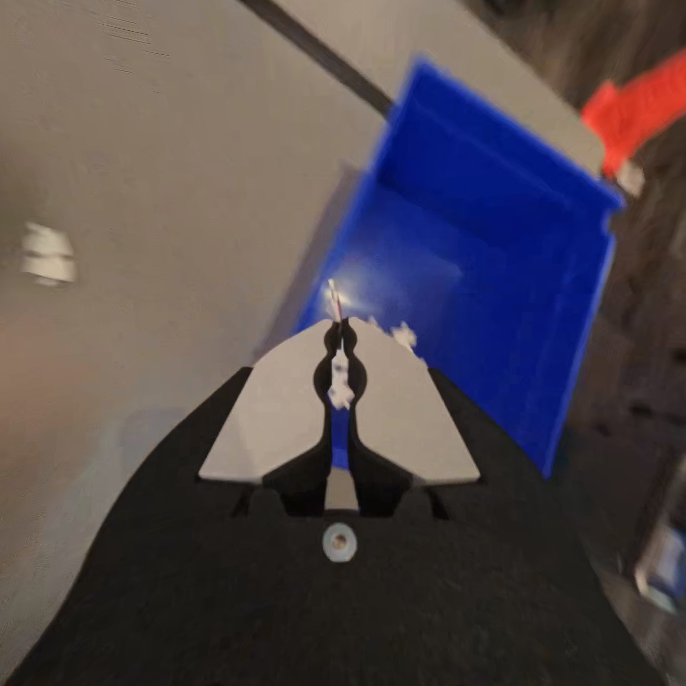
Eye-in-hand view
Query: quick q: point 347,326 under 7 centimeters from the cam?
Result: no
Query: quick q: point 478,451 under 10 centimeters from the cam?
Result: yes
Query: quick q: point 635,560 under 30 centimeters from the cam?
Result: no
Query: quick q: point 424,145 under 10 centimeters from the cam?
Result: no
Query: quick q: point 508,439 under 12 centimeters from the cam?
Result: yes
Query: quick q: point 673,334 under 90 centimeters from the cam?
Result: no
